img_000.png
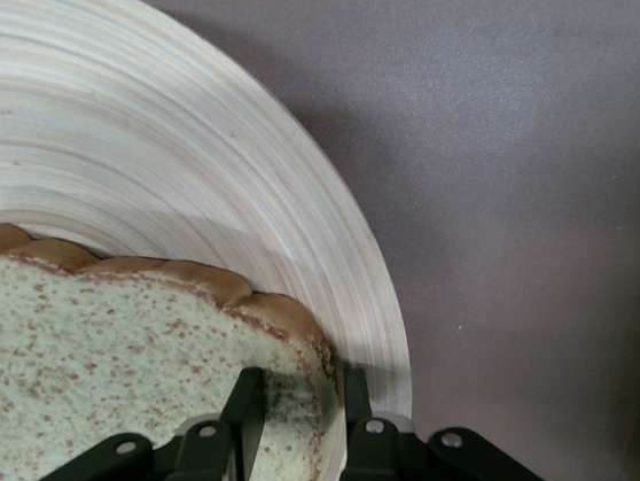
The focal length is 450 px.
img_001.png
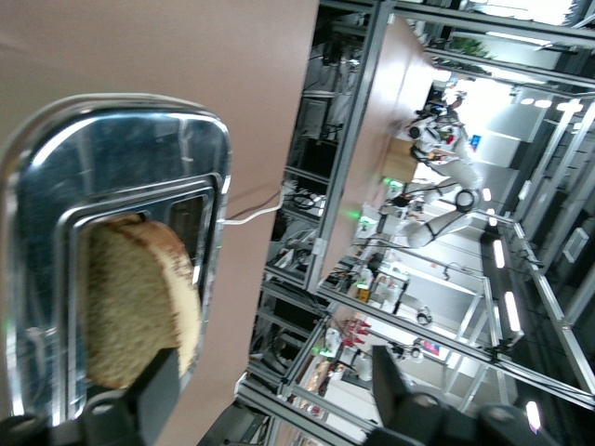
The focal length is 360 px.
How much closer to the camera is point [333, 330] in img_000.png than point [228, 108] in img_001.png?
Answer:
373 mm
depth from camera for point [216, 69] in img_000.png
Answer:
134 mm
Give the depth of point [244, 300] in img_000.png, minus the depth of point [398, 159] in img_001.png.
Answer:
-2122 mm
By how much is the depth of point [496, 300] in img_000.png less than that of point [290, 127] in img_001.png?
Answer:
568 mm
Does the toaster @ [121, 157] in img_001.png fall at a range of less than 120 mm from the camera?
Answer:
nope
